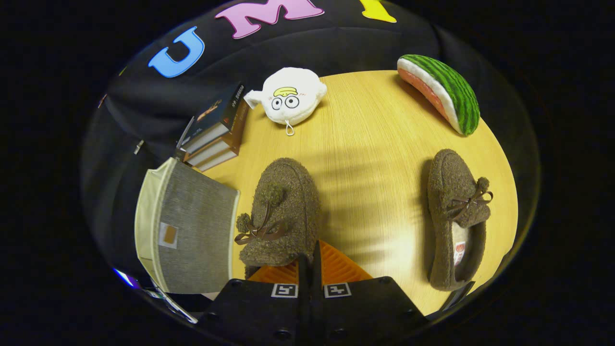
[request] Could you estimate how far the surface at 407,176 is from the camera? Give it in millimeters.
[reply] Approximately 231 millimeters.
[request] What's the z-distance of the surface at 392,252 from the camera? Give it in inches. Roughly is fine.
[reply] The surface at 392,252 sits about 8 inches away.
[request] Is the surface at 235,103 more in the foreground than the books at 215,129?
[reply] No
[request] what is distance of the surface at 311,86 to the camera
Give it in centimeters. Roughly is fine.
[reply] The camera is 30 centimeters from the surface at 311,86.
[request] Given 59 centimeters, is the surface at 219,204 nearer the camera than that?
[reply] Yes
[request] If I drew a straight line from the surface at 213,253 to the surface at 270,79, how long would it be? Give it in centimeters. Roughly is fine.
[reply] The distance is about 47 centimeters.
